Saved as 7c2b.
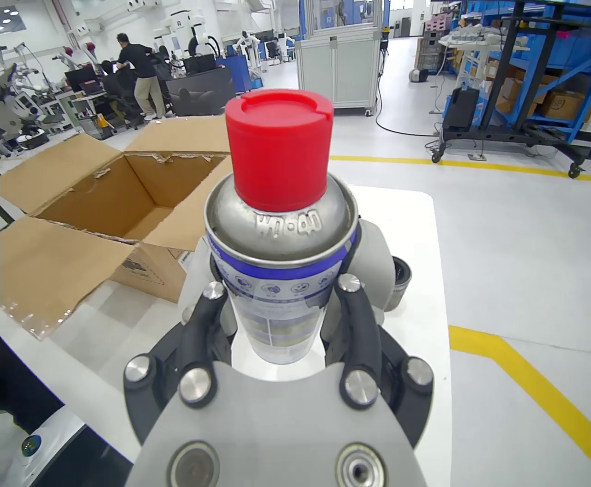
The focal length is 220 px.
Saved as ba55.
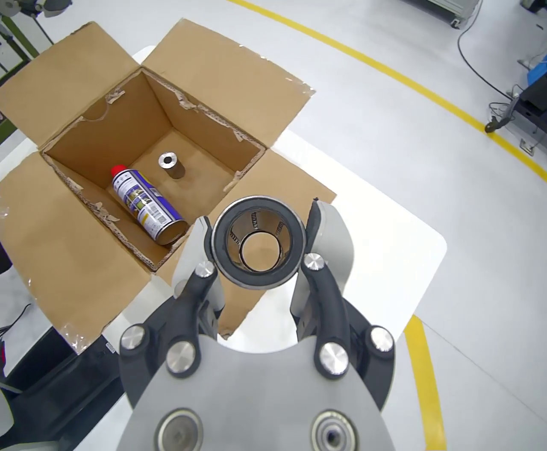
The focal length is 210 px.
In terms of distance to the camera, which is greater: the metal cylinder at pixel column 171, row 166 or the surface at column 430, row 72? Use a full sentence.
Checking the metal cylinder at pixel column 171, row 166 against the surface at column 430, row 72, the farther from the camera turns out to be the surface at column 430, row 72.
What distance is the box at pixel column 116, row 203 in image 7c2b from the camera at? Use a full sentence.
As far as I can tell, the box at pixel column 116, row 203 in image 7c2b is 49.6 centimetres from the camera.
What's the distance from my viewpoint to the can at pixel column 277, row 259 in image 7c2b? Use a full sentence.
The image puts the can at pixel column 277, row 259 in image 7c2b at a depth of 7.4 centimetres.
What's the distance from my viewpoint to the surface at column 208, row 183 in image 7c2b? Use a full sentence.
The surface at column 208, row 183 in image 7c2b is at a depth of 33.1 centimetres.
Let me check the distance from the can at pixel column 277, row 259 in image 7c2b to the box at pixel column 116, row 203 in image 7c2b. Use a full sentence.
The 3D distance between the can at pixel column 277, row 259 in image 7c2b and the box at pixel column 116, row 203 in image 7c2b comes to 58.1 centimetres.
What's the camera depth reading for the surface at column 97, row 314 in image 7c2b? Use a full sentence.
Looking through the camera, the surface at column 97, row 314 in image 7c2b is about 37.6 centimetres away.
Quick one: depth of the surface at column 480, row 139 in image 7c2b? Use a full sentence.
The range from the camera to the surface at column 480, row 139 in image 7c2b is 159.5 centimetres.
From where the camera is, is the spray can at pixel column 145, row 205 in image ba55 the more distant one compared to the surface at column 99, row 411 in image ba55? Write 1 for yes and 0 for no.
0
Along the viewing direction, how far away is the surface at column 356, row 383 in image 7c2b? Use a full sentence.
The surface at column 356, row 383 in image 7c2b sits 5.5 centimetres from the camera.
